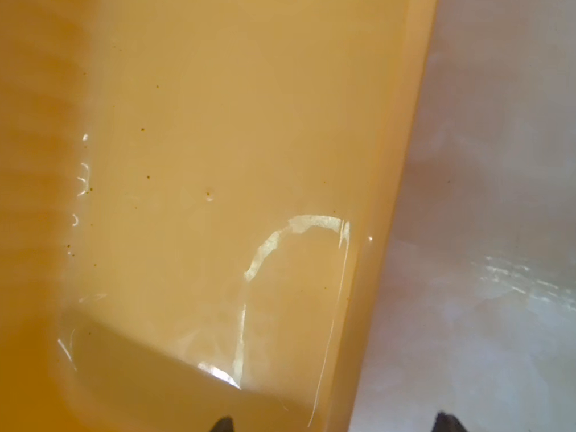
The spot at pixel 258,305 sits 15.8 cm from the camera.
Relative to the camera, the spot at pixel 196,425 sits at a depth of 17.3 cm.
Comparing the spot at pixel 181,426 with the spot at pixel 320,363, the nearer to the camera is the spot at pixel 320,363.
